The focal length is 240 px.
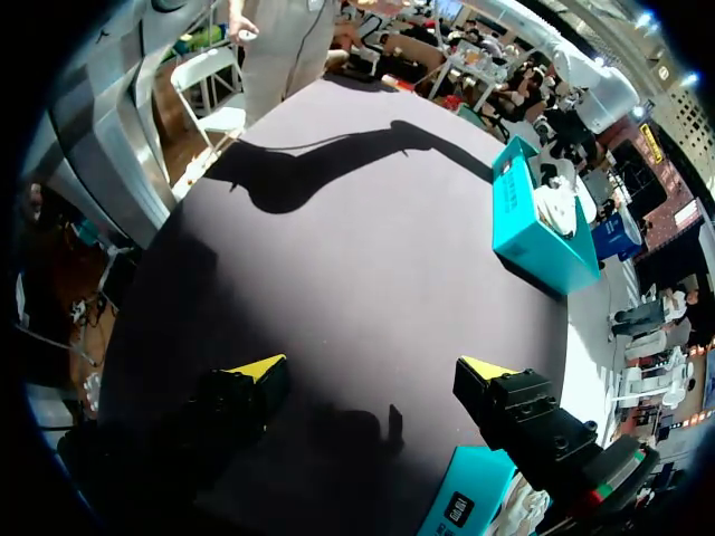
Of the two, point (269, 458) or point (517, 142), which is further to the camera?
point (517, 142)

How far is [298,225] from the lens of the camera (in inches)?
14.96

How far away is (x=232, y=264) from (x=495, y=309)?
487 mm

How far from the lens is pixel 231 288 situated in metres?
0.312

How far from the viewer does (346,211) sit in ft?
1.360

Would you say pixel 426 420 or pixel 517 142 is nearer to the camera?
pixel 426 420

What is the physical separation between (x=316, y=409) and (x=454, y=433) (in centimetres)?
23.5

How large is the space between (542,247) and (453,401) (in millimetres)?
358

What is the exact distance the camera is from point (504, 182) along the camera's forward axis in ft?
1.701

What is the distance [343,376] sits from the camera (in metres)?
0.315

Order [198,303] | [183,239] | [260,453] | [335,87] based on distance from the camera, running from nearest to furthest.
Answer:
[260,453] < [198,303] < [183,239] < [335,87]

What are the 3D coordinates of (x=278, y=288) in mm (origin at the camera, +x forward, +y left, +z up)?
(335, 142, -21)

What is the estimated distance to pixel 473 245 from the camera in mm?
471

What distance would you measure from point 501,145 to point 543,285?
58.8 cm

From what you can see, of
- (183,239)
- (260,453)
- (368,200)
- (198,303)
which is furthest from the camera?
(368,200)

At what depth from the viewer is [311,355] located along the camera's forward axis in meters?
0.313

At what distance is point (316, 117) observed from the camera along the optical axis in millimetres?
501

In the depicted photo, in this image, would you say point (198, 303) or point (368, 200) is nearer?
point (198, 303)

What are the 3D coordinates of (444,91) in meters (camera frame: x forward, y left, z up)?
(2.008, -0.812, 2.111)

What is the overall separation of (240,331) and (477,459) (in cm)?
40.6

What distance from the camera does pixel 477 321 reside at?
0.407 metres

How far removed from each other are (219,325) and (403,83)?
2.047 meters

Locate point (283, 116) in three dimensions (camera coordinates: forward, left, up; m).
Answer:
(0.475, 0.233, 0.408)
